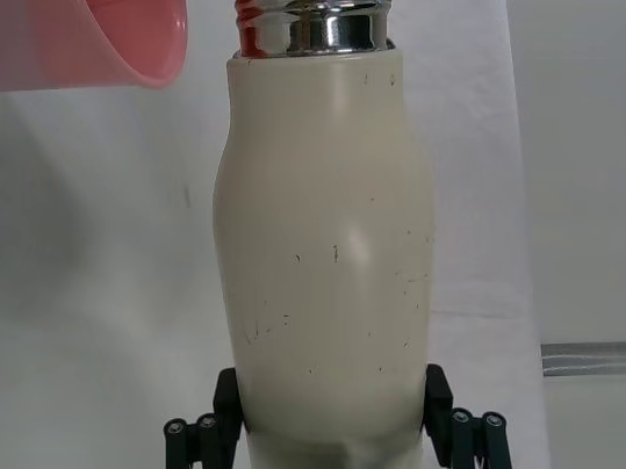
Prompt: In this picture, how far from the camera is the spot at pixel x=558, y=410? A rough figure will do.
Response: 712mm.

Prompt: Depth estimate for the spot at pixel x=319, y=374, please. A rough figure will do.
Response: 137mm.

Prompt: What is the Euclidean distance between the spot at pixel x=319, y=374 and the spot at pixel x=585, y=70? A rough figure will do.
Response: 698mm.

